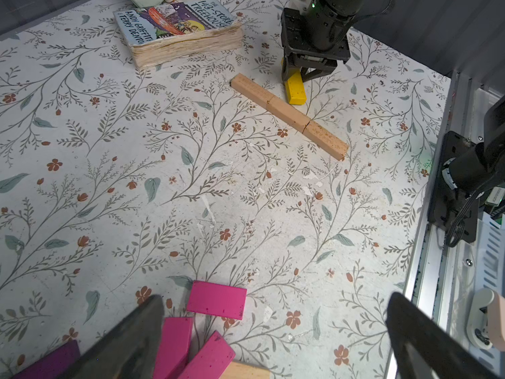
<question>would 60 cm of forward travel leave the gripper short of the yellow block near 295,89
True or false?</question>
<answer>False.</answer>
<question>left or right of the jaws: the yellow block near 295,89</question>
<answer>Right.</answer>
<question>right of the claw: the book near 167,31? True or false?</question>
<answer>False.</answer>
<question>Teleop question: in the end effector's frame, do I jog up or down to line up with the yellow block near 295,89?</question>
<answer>Up.</answer>
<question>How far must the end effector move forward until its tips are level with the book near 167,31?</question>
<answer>39.2 cm.</answer>
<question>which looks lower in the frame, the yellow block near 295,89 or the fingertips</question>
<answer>The fingertips.</answer>
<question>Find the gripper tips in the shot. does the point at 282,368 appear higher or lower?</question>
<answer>Lower.</answer>
